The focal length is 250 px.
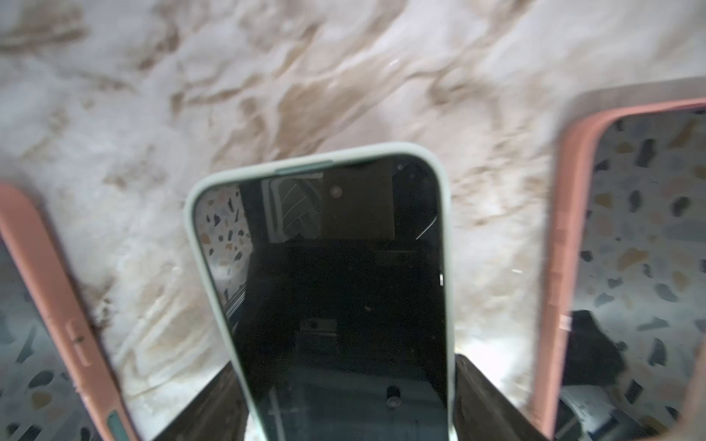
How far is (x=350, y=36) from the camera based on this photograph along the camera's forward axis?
8.0 cm

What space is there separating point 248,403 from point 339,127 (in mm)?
96

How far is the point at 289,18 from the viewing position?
7.7cm

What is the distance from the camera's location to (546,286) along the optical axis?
106mm

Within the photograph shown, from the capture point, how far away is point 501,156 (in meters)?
0.093

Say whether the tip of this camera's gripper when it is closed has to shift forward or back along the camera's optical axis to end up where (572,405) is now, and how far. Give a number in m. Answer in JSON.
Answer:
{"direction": "forward", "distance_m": 0.017}

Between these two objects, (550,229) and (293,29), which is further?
(550,229)

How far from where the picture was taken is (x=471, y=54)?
0.277ft

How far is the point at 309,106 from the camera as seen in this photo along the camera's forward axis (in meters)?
0.083

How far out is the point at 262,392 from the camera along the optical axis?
88 millimetres

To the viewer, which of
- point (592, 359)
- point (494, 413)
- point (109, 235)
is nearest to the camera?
point (494, 413)

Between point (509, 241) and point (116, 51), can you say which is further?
point (509, 241)

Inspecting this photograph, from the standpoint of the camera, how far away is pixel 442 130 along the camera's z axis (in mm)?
89

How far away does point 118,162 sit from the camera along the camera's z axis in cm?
8.2

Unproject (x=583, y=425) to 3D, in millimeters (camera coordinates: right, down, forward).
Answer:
(111, 86, 116)

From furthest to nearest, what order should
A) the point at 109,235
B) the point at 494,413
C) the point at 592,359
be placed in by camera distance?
1. the point at 592,359
2. the point at 109,235
3. the point at 494,413

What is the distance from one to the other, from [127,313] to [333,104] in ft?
0.346

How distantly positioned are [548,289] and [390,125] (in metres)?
0.092

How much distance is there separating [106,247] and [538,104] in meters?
0.162

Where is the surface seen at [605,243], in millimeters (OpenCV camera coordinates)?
(98, 5, 94)

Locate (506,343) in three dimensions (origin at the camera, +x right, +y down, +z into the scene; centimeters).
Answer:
(7.2, 4.9, 11.3)

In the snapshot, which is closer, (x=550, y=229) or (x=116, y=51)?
(x=116, y=51)

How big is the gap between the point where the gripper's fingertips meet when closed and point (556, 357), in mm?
89

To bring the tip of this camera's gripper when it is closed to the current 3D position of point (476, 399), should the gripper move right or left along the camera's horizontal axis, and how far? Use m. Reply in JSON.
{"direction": "right", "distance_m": 0.037}

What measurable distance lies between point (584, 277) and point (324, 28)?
5.04 inches

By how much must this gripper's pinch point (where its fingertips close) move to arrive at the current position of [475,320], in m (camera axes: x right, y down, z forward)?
(0.055, -0.013, 0.013)

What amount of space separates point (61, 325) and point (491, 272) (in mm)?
158
